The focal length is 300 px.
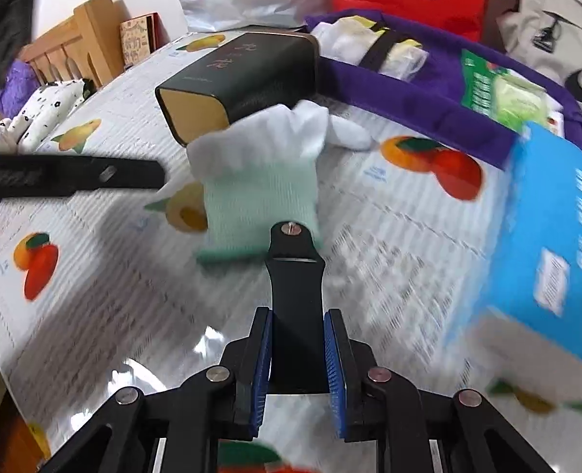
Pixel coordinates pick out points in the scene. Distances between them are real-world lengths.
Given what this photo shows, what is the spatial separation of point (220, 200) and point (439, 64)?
310 mm

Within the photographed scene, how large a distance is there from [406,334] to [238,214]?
0.373 feet

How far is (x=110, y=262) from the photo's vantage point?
0.585ft

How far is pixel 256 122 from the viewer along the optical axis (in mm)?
177

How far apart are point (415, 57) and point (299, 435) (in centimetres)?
33.2

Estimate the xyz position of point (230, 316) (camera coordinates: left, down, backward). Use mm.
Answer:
(32, 42, -151)

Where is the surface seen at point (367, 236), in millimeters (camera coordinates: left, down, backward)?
(-45, 0, -173)

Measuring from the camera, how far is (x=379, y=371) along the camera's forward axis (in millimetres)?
77

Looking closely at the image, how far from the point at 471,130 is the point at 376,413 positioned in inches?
8.40

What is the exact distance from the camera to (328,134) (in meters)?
0.200

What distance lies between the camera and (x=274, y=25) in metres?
0.384

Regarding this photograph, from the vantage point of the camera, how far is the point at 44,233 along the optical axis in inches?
8.02

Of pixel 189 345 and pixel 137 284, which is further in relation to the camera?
pixel 137 284

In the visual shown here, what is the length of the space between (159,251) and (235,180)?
0.066 m

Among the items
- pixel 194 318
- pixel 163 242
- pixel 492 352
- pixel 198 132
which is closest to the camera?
pixel 492 352

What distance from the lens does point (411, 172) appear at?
199 millimetres

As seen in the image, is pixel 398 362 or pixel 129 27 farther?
pixel 129 27

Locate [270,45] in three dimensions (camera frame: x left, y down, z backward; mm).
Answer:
(17, -153, -205)

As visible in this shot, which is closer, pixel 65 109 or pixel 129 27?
pixel 129 27

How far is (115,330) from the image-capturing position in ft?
0.495

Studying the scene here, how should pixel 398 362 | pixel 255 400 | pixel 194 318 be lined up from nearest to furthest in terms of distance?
pixel 255 400 < pixel 398 362 < pixel 194 318

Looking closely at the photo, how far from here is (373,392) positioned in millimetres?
71

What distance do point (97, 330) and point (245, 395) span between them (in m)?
0.137
